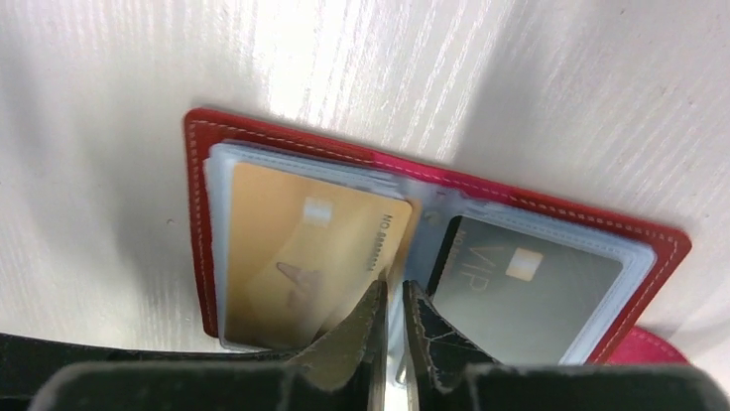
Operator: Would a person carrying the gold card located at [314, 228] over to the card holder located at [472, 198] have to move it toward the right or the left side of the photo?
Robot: right
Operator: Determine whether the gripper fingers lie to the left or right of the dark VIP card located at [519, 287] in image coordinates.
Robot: left
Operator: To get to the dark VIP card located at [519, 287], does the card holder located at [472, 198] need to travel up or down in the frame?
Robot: down
